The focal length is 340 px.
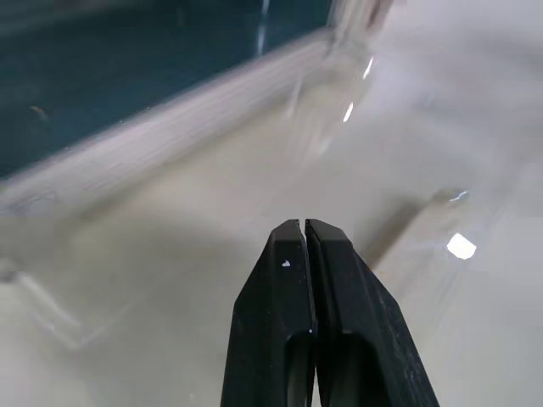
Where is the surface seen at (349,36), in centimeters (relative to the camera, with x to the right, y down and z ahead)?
(5.7, -12.3, 24.1)

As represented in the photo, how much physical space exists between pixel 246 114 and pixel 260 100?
35mm

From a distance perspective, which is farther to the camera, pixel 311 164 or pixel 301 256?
pixel 311 164

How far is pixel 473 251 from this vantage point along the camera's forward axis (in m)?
0.189

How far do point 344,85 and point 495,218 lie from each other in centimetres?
14.3

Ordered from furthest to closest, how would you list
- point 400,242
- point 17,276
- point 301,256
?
point 400,242 → point 17,276 → point 301,256

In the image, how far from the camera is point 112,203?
0.566ft

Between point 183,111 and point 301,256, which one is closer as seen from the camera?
point 301,256

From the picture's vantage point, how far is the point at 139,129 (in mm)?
159

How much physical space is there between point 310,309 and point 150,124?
133 mm

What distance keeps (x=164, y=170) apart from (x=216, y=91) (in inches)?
2.10

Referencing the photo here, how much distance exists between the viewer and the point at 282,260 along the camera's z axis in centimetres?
7.3

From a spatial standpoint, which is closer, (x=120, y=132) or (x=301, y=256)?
(x=301, y=256)

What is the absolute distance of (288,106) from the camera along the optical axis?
23.9 centimetres

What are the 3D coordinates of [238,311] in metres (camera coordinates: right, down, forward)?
(-0.006, 0.021, 0.065)

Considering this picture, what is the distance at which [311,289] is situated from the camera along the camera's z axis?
6.8 centimetres

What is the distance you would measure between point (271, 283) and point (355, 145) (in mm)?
179

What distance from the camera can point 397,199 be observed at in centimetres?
20.3

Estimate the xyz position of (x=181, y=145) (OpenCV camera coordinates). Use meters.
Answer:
(-0.053, -0.036, 0.201)

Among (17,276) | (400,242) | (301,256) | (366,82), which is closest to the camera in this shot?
(301,256)

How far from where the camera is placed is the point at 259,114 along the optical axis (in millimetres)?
229

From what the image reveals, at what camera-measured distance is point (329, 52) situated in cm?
23.1
